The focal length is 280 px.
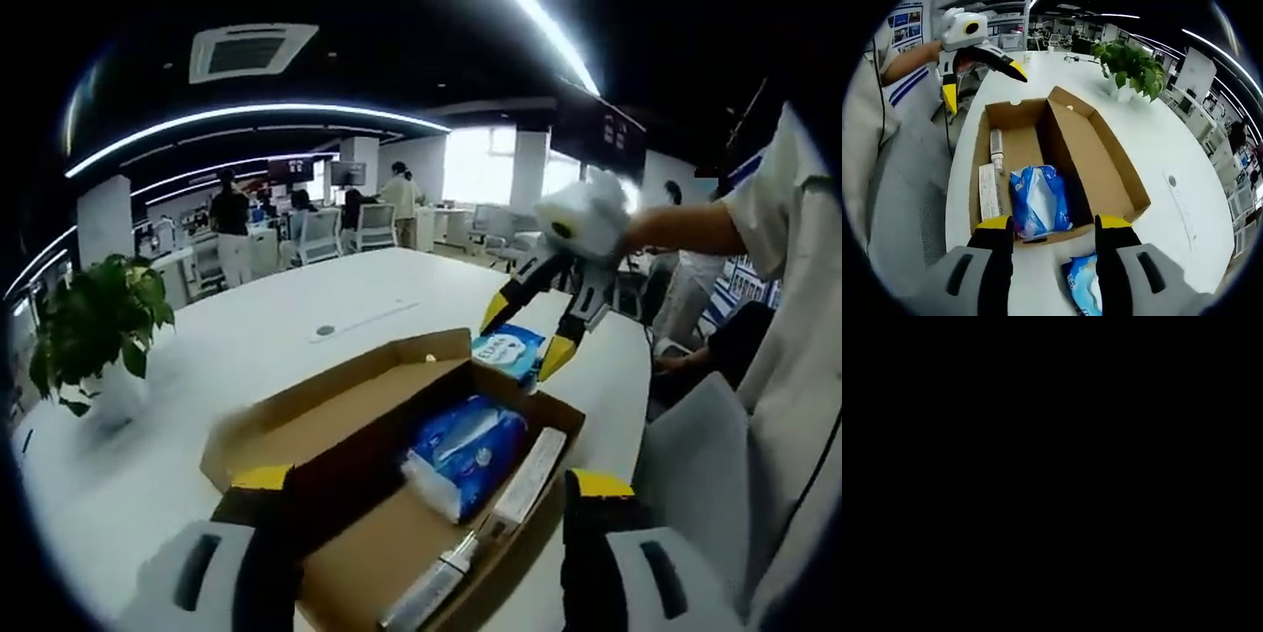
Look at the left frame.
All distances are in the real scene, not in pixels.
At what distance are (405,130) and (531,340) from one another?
5923 mm

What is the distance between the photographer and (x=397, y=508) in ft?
0.795

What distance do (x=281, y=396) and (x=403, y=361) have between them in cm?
19.6

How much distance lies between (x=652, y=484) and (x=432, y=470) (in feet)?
0.979

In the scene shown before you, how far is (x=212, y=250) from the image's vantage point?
2046mm

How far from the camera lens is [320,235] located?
7.925 feet

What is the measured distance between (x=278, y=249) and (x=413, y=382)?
2.961 meters

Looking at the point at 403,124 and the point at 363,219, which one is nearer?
the point at 363,219

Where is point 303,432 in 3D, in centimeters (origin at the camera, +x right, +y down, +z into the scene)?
(-13.8, 9.5, 25.9)

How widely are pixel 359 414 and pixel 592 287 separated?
0.848 feet

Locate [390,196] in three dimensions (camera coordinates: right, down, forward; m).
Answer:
(-0.571, -1.893, 3.222)

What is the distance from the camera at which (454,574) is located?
0.537 feet

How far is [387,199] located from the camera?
3243mm

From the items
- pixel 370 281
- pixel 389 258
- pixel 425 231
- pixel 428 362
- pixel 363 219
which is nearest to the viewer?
pixel 428 362

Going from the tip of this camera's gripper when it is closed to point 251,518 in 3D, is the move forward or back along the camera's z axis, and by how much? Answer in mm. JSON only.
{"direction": "back", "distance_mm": 67}

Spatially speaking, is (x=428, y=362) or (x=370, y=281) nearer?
(x=428, y=362)

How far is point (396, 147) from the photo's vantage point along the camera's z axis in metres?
4.972

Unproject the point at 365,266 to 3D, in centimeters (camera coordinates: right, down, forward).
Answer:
(-25.3, -28.4, 99.2)

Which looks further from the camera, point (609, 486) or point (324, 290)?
point (324, 290)

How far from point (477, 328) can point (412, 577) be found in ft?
1.597

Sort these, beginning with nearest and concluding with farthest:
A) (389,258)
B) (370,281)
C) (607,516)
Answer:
(607,516), (370,281), (389,258)

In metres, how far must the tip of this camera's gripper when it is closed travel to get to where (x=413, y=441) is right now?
0.170

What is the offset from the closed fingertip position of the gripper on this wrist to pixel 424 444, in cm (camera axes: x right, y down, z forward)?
(-0.7, 5.1, 13.9)

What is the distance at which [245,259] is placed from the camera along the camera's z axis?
2152 millimetres

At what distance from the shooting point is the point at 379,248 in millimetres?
2988

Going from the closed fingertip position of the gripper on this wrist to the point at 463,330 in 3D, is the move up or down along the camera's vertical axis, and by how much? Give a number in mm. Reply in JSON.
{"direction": "up", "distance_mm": 64}

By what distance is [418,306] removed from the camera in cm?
67.8
